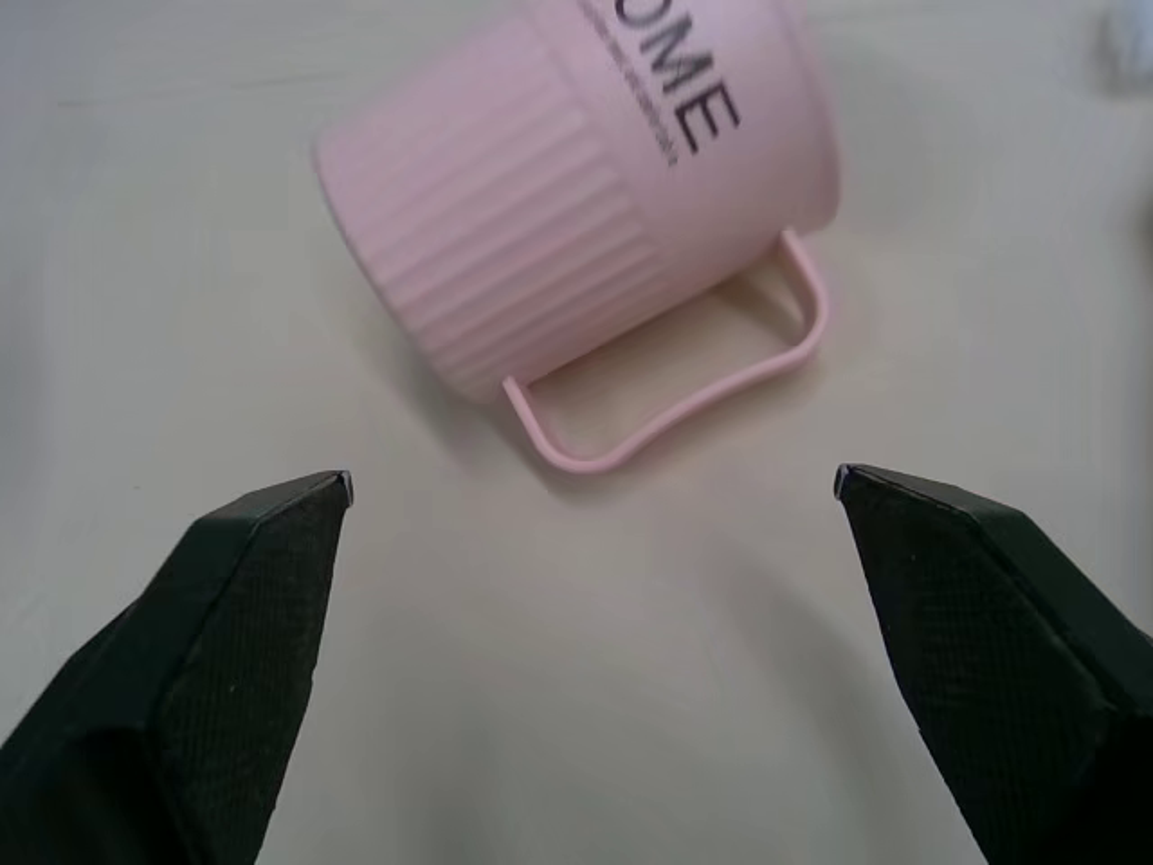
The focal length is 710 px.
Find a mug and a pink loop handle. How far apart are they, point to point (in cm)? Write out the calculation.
Mug: pixel (606, 154), depth ≈ 13.6 cm
Pink loop handle: pixel (802, 274), depth ≈ 15.6 cm
Difference in the image plane ≈ 4.8 cm
Depth difference = 15.6 - 13.6 = 2.0 cm
Total distance = √(difference in the image plane² + depth difference²) = √(4.8² + 2.0²) = 5.2 cm
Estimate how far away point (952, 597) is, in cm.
7.5
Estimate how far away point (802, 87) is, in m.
0.14
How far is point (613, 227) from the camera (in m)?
0.14
